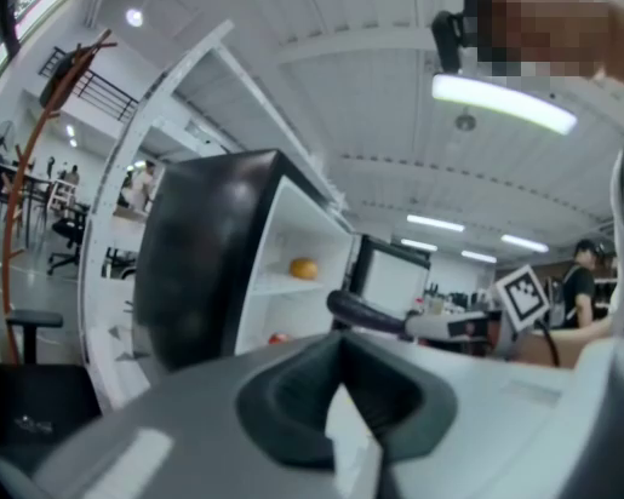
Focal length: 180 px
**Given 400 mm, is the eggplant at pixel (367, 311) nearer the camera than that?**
Yes

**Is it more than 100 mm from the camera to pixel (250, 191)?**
Yes

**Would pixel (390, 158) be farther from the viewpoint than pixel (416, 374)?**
Yes

